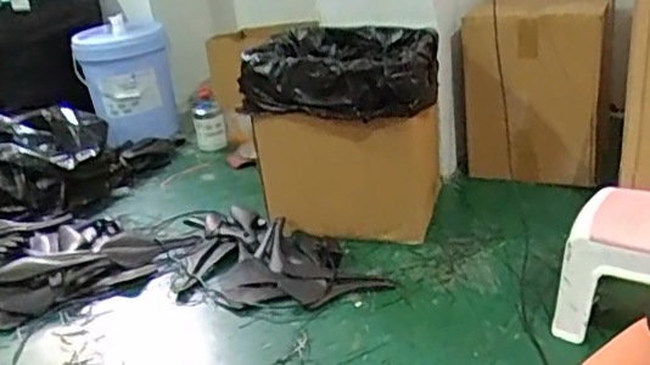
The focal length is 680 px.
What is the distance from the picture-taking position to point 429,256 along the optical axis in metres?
1.487

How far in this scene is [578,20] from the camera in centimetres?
158.3

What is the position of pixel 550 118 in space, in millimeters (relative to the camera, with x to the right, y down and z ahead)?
(545, -154, 1640)

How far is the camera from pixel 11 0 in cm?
232.3

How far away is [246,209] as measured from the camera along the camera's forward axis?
1772 mm

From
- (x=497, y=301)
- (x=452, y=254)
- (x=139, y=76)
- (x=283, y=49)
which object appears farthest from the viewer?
(x=139, y=76)

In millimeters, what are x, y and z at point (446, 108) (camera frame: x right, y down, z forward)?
(309, -188, 1734)

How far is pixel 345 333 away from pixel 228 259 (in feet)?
1.300

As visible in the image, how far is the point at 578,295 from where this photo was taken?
112.4cm

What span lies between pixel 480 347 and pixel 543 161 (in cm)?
69.4

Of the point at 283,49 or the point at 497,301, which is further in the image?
the point at 283,49

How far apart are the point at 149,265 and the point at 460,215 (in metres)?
0.735

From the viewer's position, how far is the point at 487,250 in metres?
1.467

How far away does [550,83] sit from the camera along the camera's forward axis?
5.269 ft

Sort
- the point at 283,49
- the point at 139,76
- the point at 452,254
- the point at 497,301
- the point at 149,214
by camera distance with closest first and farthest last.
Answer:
the point at 497,301
the point at 452,254
the point at 283,49
the point at 149,214
the point at 139,76

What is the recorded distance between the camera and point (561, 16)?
158.8 cm

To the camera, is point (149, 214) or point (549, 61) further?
point (149, 214)

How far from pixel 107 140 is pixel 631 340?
196.4 centimetres

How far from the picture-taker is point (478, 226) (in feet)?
5.047

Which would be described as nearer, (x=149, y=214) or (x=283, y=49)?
(x=283, y=49)

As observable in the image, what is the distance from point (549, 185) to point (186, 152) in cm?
119.0

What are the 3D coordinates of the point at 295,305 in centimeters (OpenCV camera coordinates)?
(-6.0, 24.9, 136.8)

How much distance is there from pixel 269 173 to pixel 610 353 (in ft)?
3.978
